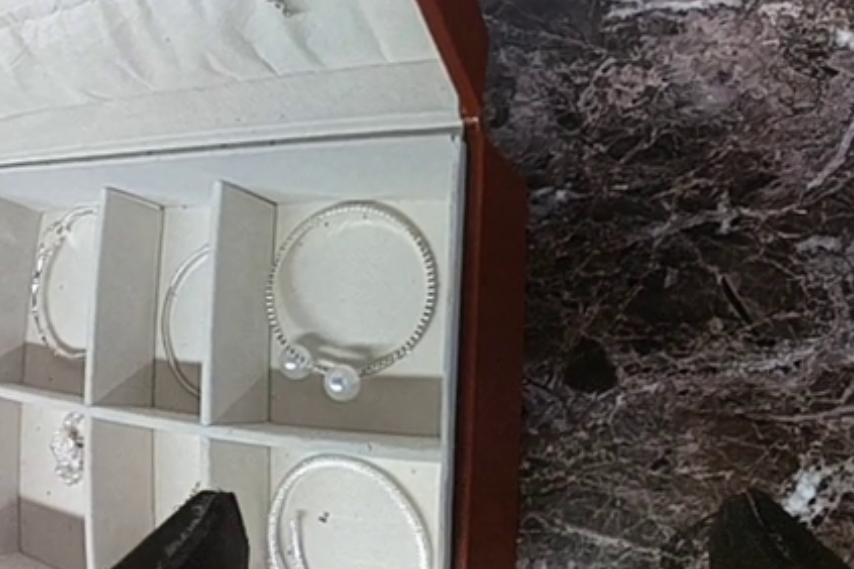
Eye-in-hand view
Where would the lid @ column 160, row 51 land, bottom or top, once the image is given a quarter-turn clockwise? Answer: Top.
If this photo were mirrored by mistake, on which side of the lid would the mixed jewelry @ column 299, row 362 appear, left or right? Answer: Left.
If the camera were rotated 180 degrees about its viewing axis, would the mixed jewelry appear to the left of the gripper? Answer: No.
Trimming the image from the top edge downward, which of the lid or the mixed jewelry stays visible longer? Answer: The mixed jewelry.
